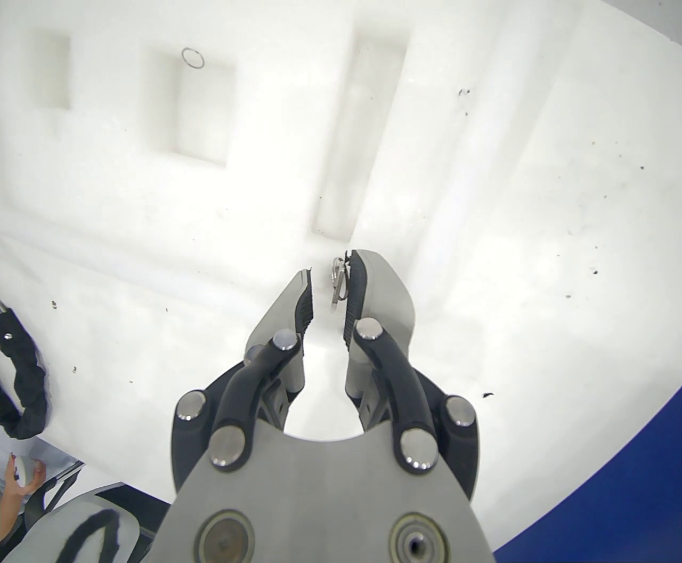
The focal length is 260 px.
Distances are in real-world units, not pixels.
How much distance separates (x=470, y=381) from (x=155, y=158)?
10.05 inches

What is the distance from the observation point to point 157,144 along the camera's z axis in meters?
0.13

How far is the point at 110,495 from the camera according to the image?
44.9 cm

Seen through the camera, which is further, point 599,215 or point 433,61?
point 599,215

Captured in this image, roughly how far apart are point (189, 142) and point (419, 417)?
6.19 inches

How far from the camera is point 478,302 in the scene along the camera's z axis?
0.17 metres

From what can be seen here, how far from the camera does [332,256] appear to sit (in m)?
0.14

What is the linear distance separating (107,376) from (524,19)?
412 mm

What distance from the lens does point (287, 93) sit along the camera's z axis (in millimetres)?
114

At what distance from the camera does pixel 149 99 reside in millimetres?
126

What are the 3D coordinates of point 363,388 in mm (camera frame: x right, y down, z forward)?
(10, 39, 84)

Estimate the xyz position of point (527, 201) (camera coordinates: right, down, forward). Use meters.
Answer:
(0.113, -0.041, 0.141)

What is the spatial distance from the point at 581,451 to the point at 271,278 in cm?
29.8

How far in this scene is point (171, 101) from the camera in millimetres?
125

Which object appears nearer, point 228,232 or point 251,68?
point 251,68

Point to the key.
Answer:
(338,285)

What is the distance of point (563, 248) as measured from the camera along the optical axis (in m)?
0.15

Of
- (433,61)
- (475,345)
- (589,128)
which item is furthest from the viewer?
(475,345)
